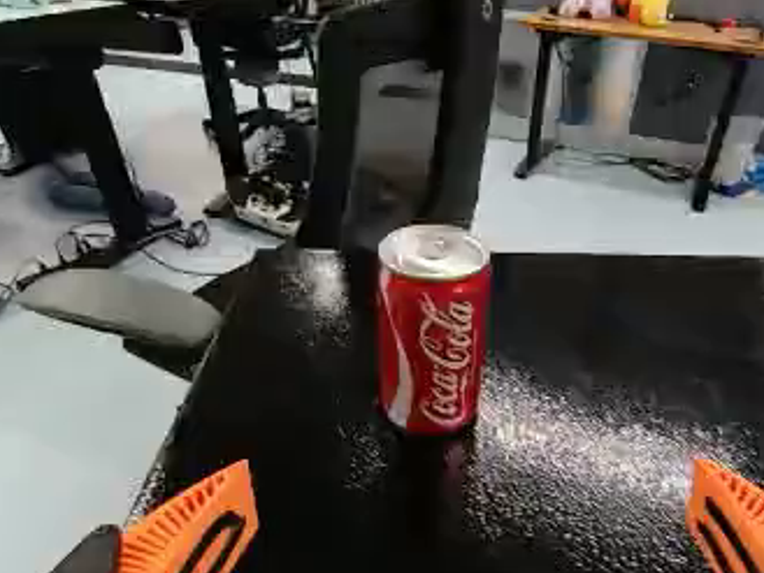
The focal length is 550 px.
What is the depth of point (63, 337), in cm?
160.6
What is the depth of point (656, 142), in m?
2.94
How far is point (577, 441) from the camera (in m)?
0.34
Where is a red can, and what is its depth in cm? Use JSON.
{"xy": [435, 265], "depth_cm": 28.0}
